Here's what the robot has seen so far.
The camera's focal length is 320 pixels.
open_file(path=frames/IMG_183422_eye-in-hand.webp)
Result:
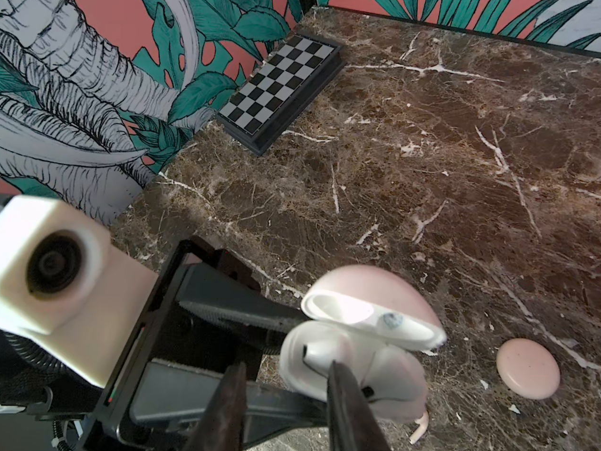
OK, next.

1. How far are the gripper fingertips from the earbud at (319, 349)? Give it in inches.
0.6
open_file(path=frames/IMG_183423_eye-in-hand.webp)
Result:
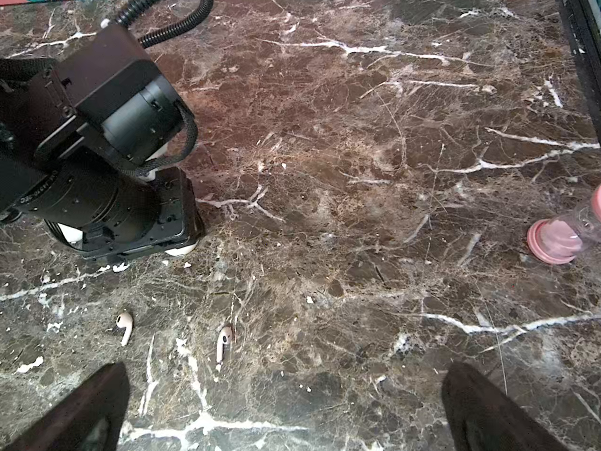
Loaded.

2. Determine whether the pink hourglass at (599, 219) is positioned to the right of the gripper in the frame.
yep
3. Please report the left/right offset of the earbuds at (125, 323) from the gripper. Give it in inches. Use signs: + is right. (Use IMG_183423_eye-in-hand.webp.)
-6.8
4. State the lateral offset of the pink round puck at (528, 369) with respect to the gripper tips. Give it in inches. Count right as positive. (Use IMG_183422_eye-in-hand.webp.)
9.3
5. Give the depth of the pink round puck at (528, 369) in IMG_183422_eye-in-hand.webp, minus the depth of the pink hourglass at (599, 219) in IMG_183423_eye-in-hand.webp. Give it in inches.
2.2
